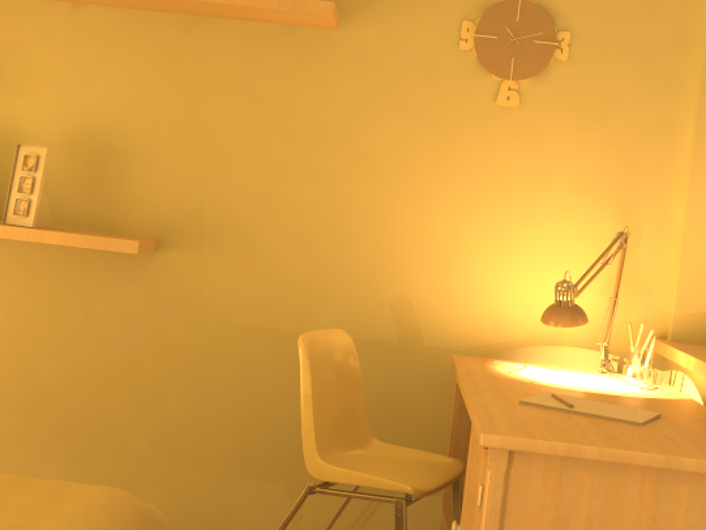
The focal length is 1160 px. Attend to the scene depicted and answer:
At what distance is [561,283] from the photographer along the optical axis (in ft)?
11.1

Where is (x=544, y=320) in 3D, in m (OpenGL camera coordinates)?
(0.56, -0.16, -3.39)

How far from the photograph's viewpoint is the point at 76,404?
3.92 m

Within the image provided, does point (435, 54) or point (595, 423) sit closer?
point (595, 423)

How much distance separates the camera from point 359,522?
390cm

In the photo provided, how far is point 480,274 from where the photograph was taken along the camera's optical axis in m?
3.85

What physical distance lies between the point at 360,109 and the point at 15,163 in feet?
3.75

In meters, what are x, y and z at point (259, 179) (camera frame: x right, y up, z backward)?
(-0.31, 0.29, -3.87)

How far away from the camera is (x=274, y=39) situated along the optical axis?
12.6ft

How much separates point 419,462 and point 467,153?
105 cm

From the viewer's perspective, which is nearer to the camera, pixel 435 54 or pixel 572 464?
pixel 572 464

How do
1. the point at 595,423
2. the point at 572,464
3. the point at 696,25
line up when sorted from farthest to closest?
the point at 696,25 → the point at 595,423 → the point at 572,464

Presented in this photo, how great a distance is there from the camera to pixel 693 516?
94.5 inches

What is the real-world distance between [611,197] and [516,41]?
0.60 metres

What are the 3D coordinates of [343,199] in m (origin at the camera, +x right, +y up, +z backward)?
(-0.03, 0.22, -3.86)

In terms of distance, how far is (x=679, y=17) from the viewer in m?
3.79

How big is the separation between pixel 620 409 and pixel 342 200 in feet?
4.39

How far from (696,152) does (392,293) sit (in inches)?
43.0

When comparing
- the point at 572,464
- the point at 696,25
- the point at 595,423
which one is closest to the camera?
the point at 572,464

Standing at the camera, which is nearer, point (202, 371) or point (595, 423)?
point (595, 423)

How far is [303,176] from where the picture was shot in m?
3.86

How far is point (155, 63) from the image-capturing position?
387cm

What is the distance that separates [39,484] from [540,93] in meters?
2.06
